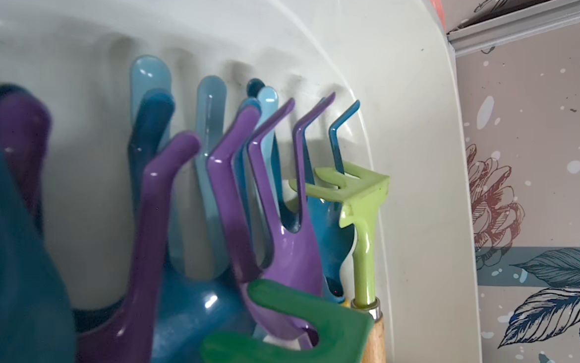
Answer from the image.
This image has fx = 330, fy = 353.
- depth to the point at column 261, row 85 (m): 0.152
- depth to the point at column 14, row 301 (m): 0.079
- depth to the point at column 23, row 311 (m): 0.080
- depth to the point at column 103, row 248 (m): 0.111
